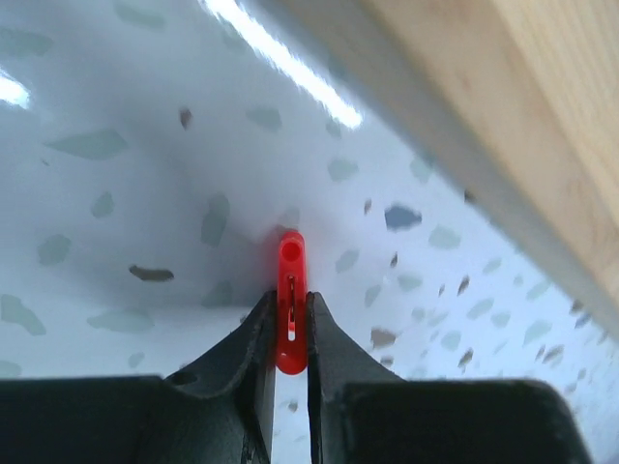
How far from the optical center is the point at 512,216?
181 mm

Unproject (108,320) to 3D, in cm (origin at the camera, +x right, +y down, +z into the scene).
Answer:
(-7.1, 2.9, 12.9)

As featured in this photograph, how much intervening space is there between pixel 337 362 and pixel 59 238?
8.8cm

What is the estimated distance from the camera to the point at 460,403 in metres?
0.032

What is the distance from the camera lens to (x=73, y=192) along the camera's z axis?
4.07 inches

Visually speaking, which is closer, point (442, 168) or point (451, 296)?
point (442, 168)

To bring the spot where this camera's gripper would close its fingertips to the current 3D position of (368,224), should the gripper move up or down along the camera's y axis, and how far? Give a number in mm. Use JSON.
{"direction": "up", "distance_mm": 28}

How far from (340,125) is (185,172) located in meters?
0.051

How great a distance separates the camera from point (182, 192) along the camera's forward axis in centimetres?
11.5

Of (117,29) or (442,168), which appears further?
(442,168)

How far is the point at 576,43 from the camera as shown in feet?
0.439

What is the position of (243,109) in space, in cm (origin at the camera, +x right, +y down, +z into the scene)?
(-2.1, -3.6, 10.8)

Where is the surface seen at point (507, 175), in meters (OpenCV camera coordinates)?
(0.084, -0.026, 0.164)

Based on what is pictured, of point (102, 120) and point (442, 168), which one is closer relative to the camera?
point (102, 120)

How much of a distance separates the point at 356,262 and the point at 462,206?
5.3 cm

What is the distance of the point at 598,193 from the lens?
0.642ft

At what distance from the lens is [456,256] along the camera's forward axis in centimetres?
18.1

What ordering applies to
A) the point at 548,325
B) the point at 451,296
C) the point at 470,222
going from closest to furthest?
the point at 470,222
the point at 451,296
the point at 548,325

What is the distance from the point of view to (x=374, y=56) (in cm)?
11.4

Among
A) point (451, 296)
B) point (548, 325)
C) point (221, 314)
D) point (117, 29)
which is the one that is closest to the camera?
point (117, 29)

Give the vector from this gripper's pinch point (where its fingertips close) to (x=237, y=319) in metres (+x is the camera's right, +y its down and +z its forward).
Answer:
(-0.023, 0.009, 0.003)

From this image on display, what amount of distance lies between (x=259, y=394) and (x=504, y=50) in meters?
0.131

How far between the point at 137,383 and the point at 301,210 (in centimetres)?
10.3

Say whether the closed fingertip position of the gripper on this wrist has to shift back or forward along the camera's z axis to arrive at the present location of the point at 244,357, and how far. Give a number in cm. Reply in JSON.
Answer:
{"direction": "back", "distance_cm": 6.4}

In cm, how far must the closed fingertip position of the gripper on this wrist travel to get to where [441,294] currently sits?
8.6

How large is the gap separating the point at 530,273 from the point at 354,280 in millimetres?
118

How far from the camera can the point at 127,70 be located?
9.3 centimetres
